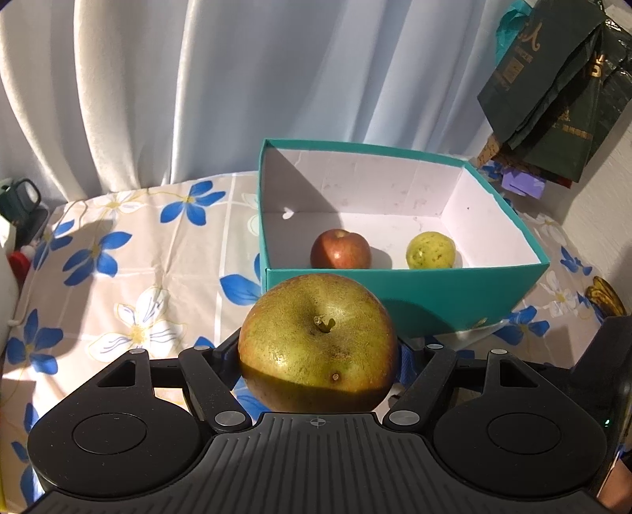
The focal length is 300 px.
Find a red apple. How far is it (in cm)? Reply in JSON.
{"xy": [339, 248], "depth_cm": 28.4}
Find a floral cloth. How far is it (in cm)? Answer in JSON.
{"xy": [157, 270], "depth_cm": 29.7}
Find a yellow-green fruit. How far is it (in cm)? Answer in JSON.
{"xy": [431, 250], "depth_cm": 31.4}
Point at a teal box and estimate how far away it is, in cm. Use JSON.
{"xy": [387, 195], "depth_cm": 40.2}
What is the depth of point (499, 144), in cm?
40.5
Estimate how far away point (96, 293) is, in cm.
26.3
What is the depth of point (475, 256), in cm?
36.7
